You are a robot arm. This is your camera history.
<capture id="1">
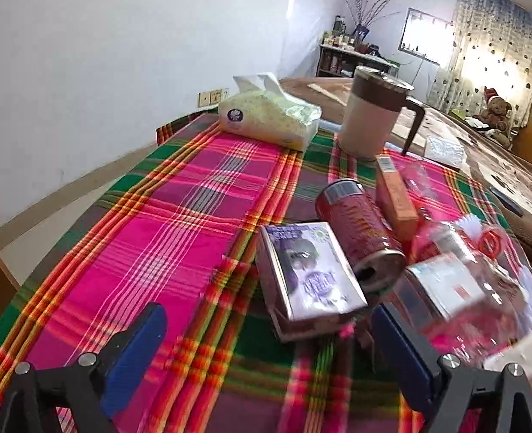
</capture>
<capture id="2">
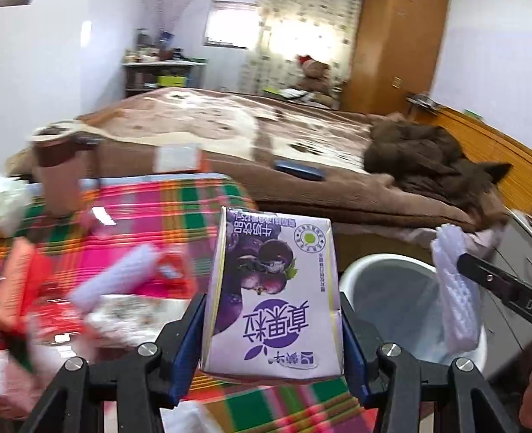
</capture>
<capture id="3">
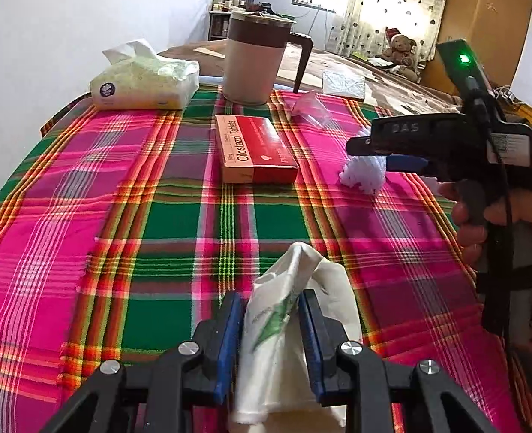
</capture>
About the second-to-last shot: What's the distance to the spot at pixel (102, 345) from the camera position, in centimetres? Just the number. 16.2
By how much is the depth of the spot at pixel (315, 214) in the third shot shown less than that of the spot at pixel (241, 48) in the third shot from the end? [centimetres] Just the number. 118.4
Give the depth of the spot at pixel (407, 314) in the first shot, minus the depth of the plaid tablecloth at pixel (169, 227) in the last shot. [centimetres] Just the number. -5.5
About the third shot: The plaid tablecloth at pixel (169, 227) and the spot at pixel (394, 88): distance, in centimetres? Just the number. 139.5
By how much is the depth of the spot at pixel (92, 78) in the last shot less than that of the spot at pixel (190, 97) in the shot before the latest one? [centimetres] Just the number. 41.2
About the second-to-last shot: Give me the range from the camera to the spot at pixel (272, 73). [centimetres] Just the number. 235.7
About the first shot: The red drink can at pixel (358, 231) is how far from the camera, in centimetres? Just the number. 17.5
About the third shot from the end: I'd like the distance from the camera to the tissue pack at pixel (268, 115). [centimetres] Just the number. 33.9
